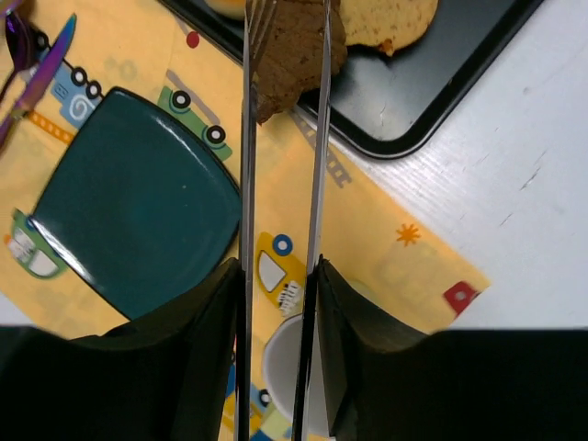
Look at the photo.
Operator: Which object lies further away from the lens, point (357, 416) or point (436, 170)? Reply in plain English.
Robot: Measured from the camera, the farther of point (357, 416) and point (436, 170) is point (436, 170).
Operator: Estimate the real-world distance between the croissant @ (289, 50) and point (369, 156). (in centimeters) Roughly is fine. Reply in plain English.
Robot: The distance from the croissant @ (289, 50) to point (369, 156) is 10 centimeters.
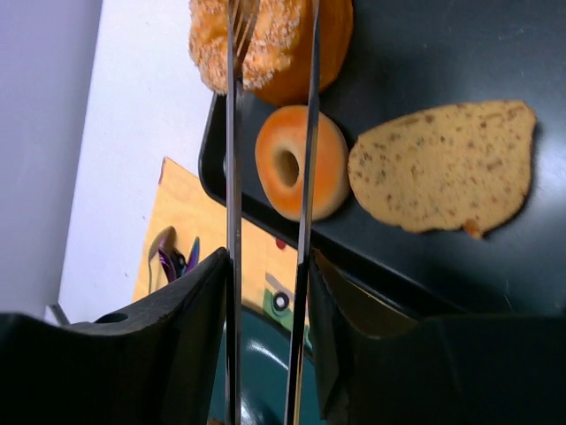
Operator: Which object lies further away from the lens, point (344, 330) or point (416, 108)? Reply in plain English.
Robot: Measured from the camera, the farther of point (344, 330) and point (416, 108) is point (416, 108).
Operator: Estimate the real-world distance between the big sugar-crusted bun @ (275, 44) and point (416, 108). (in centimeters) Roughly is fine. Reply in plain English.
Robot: The distance from the big sugar-crusted bun @ (275, 44) to point (416, 108) is 11 centimeters.
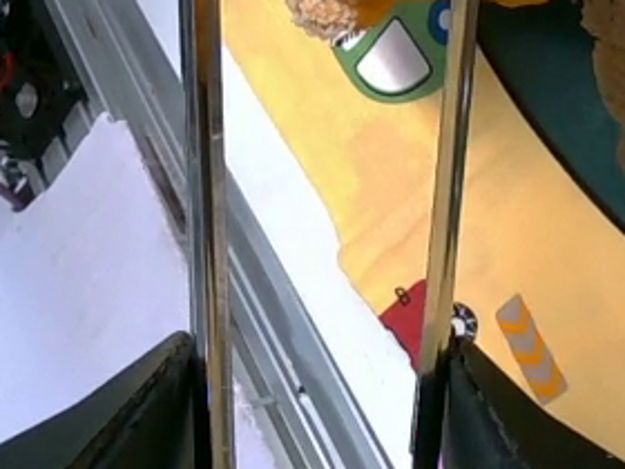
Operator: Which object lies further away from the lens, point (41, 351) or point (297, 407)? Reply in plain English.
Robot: Measured from the camera, the farther of point (41, 351) and point (297, 407) is point (41, 351).
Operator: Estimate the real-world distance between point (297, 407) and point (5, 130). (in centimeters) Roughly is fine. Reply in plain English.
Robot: The distance from point (297, 407) to point (5, 130) is 29 centimeters.
